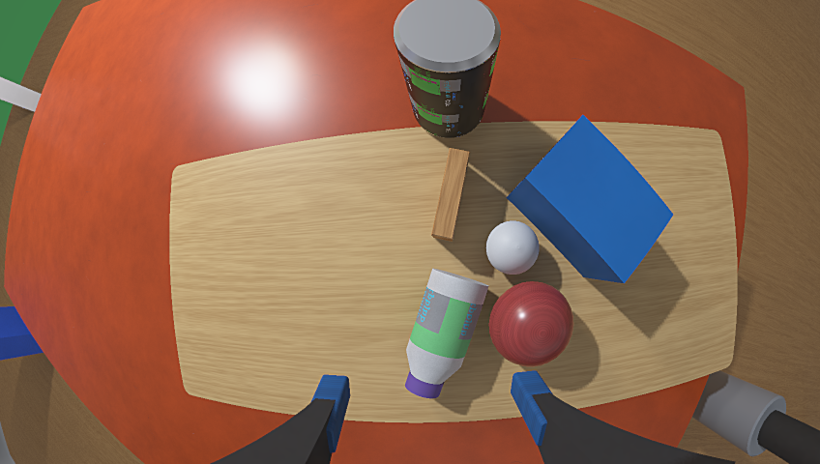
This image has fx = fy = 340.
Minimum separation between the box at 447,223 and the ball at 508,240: 1.1 in
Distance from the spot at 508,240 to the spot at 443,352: 3.8 in
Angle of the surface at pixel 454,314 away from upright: 82 degrees
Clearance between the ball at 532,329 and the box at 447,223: 2.3 in
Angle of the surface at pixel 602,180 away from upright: 90 degrees
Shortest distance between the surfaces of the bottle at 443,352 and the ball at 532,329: 0.3 in
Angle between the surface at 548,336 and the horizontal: 10 degrees
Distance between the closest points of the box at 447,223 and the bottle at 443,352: 1.0 in
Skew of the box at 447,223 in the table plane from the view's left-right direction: 78 degrees
